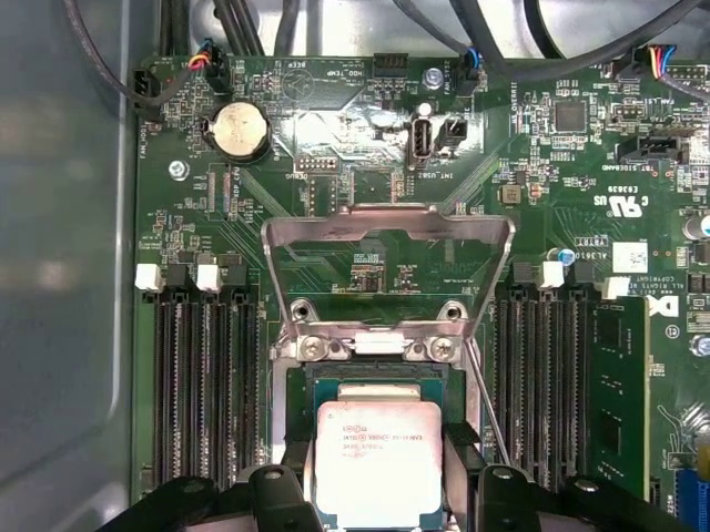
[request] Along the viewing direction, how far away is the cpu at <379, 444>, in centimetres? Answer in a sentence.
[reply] The cpu at <379, 444> lies at roughly 15 centimetres from the camera.
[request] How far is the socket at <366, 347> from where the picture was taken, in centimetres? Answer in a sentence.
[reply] From the lens, the socket at <366, 347> is about 16 centimetres away.
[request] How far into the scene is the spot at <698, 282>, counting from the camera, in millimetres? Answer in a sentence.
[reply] The spot at <698, 282> appears at a camera distance of 162 millimetres.
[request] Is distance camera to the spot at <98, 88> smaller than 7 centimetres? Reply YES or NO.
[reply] NO
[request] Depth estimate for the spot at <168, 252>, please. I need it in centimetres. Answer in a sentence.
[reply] Along the camera's viewing axis, the spot at <168, 252> is 16 centimetres out.
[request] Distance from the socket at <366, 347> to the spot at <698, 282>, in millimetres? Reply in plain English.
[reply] Straight-line distance, the spot at <698, 282> to the socket at <366, 347>: 126 millimetres.
